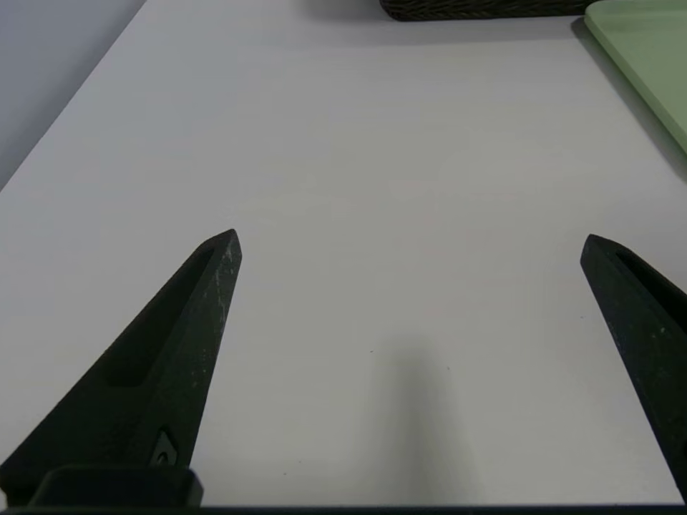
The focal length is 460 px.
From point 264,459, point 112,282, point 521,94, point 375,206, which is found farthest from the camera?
point 521,94

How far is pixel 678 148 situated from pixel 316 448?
285 mm

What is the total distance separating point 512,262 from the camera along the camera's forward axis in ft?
0.744

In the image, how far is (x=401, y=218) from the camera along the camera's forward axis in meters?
0.254

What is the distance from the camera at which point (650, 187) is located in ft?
0.842

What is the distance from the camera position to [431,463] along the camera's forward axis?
167 mm

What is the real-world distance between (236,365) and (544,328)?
13.6cm

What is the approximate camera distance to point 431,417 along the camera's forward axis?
0.584 feet

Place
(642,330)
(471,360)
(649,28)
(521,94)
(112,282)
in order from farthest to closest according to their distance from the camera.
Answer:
(649,28)
(521,94)
(112,282)
(471,360)
(642,330)

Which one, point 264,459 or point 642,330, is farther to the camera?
point 264,459

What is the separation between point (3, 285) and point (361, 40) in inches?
12.70

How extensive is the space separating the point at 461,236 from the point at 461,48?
22.3cm

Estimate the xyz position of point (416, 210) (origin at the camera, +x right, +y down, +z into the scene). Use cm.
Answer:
(4.1, -2.6, 25.7)

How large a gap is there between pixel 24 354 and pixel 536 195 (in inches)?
10.56

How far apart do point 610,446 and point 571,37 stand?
0.362 meters

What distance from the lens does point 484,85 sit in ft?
1.127

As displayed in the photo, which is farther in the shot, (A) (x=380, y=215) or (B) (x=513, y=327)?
(A) (x=380, y=215)

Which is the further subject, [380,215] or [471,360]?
[380,215]

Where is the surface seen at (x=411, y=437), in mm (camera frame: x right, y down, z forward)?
(26, 69, 174)

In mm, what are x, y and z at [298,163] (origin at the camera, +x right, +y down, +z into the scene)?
(-28, -59, 292)

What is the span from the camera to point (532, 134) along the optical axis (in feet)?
0.978

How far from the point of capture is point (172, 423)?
0.265 ft

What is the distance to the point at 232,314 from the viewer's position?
0.219 m
